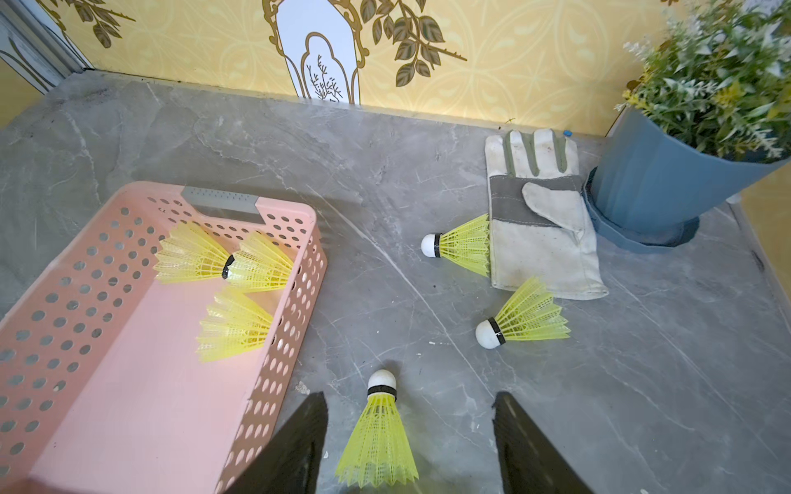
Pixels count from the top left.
Would cropping away the right half of this picture keep the glove at pixel (539,231) in view?
no
If the potted plant at pixel (650,192) and the shuttlecock at pixel (379,441) traded places in a tray, with the shuttlecock at pixel (379,441) moving to where the potted plant at pixel (650,192) is, which way in the image would the shuttlecock at pixel (379,441) move, right or left?
right
Moving straight from the camera at a steady speed, which of the shuttlecock at pixel (379,441) or the glove at pixel (539,231) would be reached later?
the glove
To make the shuttlecock at pixel (379,441) bump the glove at pixel (539,231) by a sideways shove, should the shove go leftward or rightward, as the camera sees it?
rightward
If the glove at pixel (539,231) were moved to exactly where the shuttlecock at pixel (379,441) is, would it look bigger in the photo?
yes
Pulling the potted plant at pixel (650,192) toward the side edge of the photo it's closest to: right or left?
right
